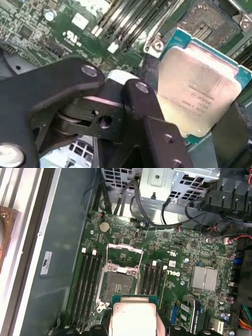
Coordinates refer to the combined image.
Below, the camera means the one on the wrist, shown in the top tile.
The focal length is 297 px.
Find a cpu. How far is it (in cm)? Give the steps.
Pixel: (200, 84)
Edge pixels: (158, 67), (226, 109)
Span in the image = √((226 - 158)² + (109 - 67)²) = 80 px
Physical span ≈ 4.1 cm
Distance from the camera = focal length × physical span / span in the image = 297 × 4.1 / 80 = 15.2 cm
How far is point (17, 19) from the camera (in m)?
0.284
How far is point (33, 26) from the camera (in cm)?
28.8
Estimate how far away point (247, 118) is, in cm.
14.5
